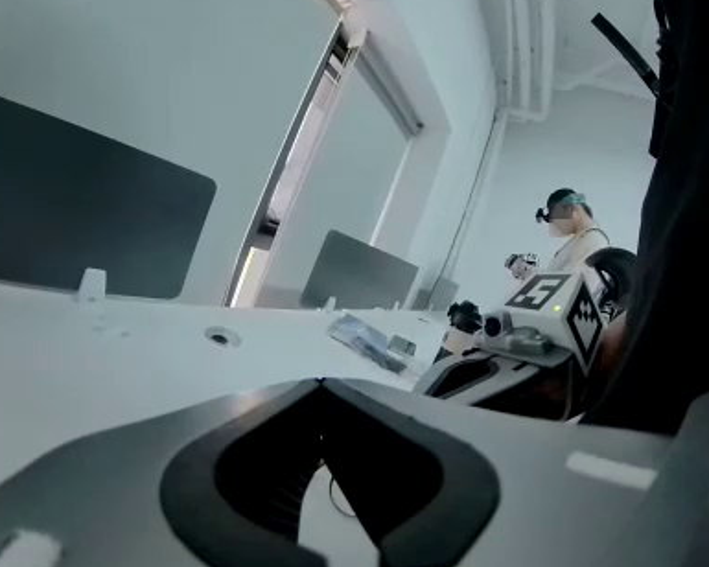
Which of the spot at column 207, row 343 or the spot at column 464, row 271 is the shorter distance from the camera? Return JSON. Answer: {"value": "spot at column 207, row 343"}
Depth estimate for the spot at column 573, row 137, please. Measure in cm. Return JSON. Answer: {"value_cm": 223}
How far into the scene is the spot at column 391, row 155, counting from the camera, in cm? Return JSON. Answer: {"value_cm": 136}
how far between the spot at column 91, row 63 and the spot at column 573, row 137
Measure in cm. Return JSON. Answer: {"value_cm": 351}
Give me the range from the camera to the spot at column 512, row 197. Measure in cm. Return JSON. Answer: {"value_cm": 249}
